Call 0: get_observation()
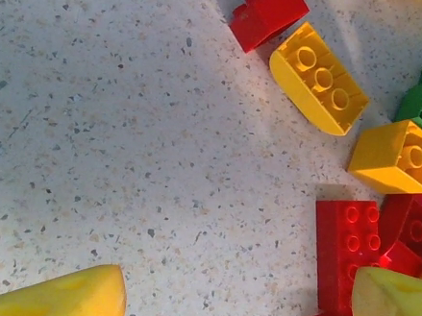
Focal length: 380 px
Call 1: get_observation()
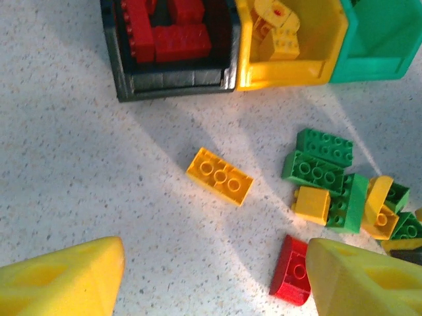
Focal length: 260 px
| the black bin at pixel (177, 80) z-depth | 253 mm |
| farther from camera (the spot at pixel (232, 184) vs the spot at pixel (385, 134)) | the spot at pixel (385, 134) |
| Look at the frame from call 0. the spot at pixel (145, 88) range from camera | 197 mm |
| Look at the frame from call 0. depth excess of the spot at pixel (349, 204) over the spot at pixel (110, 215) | 30 mm |
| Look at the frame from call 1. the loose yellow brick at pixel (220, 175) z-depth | 260 mm |
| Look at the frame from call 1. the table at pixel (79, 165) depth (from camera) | 249 mm |
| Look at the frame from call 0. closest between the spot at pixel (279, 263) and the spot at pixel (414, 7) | the spot at pixel (279, 263) |
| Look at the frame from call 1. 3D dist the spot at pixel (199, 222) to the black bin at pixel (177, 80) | 144 mm |
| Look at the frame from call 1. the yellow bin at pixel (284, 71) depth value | 281 mm |
